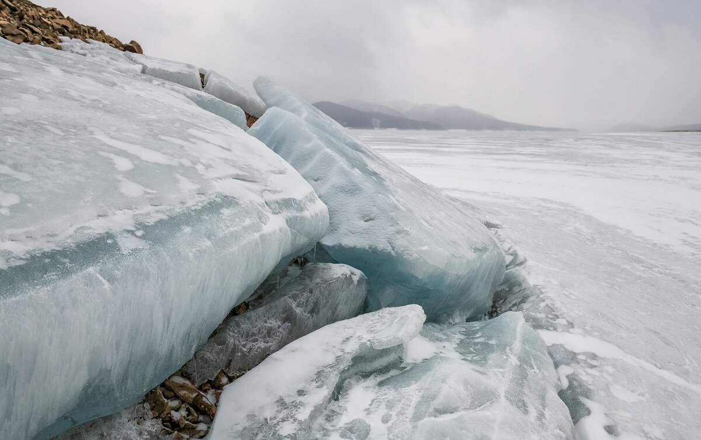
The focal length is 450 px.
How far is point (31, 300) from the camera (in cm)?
123.8
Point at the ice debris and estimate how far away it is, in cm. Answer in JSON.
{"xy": [280, 320], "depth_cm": 205.5}
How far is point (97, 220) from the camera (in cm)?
144.5
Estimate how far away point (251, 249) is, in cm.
176.7
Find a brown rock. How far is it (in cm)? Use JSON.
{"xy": [190, 394], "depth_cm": 168.8}
